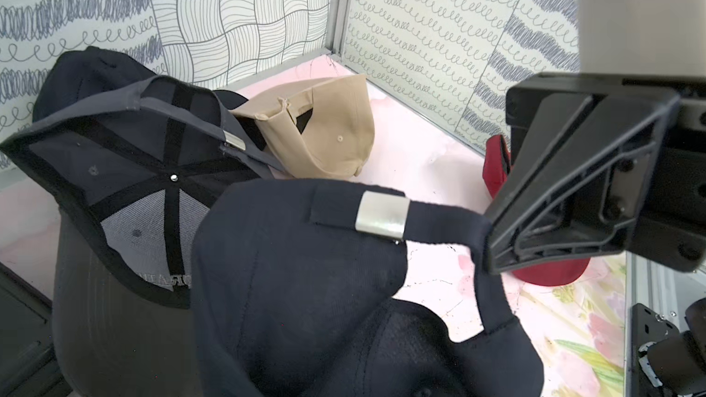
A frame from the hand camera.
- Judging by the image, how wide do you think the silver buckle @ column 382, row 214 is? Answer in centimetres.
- It measures about 1.7 cm.
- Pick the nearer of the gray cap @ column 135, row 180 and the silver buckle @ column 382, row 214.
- That would be the silver buckle.
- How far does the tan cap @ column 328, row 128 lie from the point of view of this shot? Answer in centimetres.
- Its depth is about 47.4 cm.
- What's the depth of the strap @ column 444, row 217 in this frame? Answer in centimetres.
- The strap @ column 444, row 217 sits about 11.5 cm away.
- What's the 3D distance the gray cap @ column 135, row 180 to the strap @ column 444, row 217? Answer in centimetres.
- My estimate is 35.5 cm.
